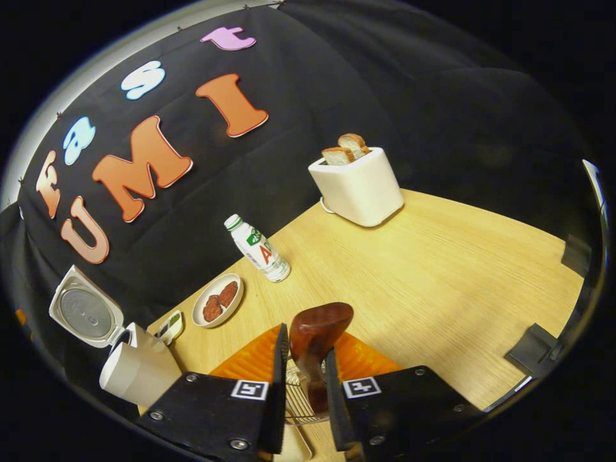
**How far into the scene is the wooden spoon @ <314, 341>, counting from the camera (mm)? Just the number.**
92

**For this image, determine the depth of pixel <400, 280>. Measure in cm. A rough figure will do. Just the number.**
27

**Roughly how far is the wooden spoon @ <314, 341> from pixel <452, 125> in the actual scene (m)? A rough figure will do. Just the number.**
0.78

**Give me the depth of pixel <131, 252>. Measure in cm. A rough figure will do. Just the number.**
60

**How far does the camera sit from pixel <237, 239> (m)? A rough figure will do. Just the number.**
0.39

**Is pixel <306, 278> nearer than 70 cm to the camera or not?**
Yep

